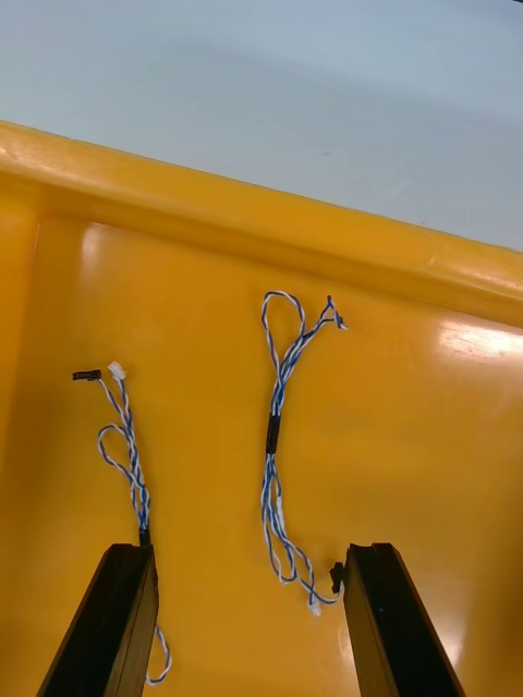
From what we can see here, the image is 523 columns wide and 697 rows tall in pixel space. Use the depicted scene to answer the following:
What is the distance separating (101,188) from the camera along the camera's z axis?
0.440 feet

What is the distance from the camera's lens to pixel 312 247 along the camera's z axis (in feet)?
0.45

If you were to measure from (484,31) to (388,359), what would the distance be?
0.15 meters

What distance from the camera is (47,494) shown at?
217 mm

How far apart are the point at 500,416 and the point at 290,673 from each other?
0.18 metres

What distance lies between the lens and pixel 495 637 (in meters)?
0.23

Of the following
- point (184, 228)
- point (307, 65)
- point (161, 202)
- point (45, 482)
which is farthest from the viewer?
point (45, 482)

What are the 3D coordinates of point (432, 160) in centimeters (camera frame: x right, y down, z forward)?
(8.2, -8.6, 19.6)

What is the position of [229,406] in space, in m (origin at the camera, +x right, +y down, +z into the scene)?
(-0.011, 0.028, 0.209)

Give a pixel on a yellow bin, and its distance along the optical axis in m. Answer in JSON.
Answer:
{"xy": [436, 358], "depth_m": 0.205}

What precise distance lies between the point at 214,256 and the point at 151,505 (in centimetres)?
12.8

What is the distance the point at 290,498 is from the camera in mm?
215

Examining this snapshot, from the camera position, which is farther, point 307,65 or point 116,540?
point 116,540

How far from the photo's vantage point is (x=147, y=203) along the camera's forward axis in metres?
0.14

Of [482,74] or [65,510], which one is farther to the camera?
[65,510]

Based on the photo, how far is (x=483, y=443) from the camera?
0.21 meters

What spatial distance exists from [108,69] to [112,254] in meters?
0.08

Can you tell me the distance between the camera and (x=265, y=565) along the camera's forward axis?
22.1 cm
